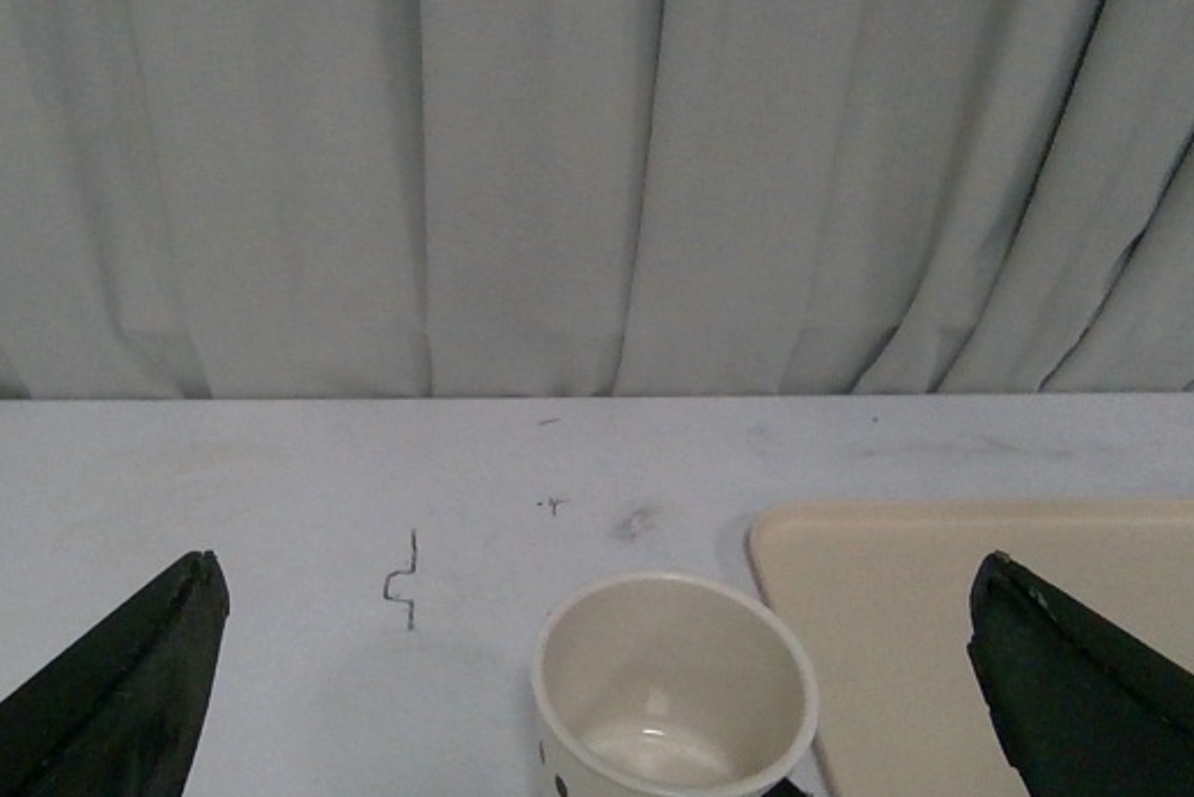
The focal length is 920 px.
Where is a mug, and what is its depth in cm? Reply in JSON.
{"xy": [671, 685], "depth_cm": 36.6}
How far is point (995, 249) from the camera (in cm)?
54.0
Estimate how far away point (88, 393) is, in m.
0.577
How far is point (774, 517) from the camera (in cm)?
48.5
